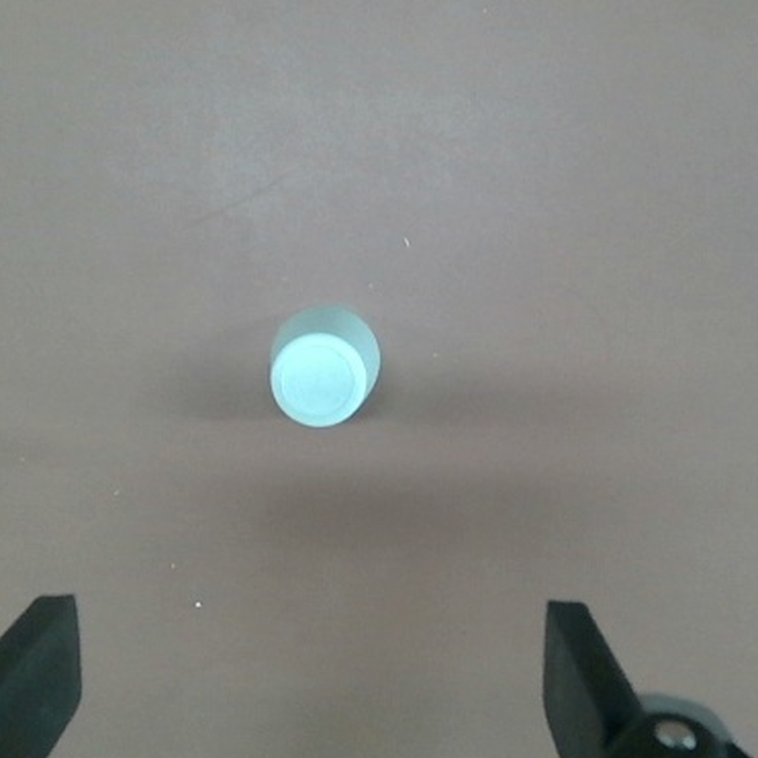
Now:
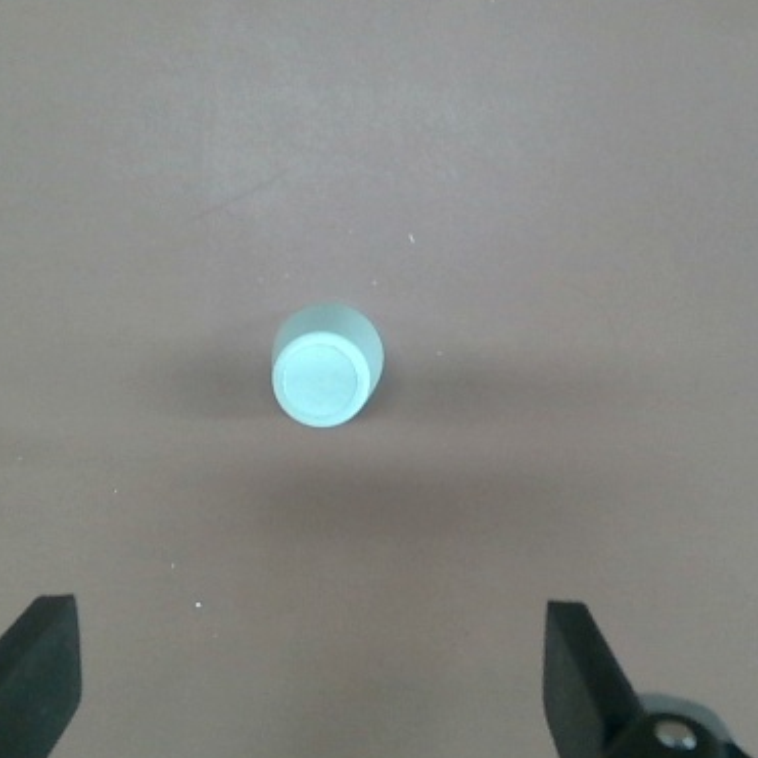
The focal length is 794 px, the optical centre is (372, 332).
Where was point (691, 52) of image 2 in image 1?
[679, 59]
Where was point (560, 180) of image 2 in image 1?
[552, 185]
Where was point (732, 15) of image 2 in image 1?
[719, 23]
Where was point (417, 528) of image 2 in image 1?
[414, 527]
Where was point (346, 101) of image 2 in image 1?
[342, 108]
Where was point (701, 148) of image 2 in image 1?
[690, 153]
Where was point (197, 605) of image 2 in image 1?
[197, 605]
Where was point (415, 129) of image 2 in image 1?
[410, 136]
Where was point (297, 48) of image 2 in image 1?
[294, 56]
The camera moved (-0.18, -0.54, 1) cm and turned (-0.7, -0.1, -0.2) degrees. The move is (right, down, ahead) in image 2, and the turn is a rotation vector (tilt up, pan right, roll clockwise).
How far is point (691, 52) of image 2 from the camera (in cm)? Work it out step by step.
In image 1: (679, 59)
Lens distortion: small
Without the rotation = (679, 59) rotated by (0.7, 0.1, 0.2) degrees = (683, 49)
Disparity in x = 683 - 691 = -8 px, too small to triangulate
Estimated depth ≈ 51.5 cm
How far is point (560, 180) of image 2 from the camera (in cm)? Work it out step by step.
In image 1: (552, 185)
Lens distortion: small
Without the rotation = (552, 185) rotated by (0.7, 0.1, 0.2) degrees = (554, 176)
Disparity in x = 554 - 560 = -6 px, too small to triangulate
Estimated depth ≈ 52.5 cm
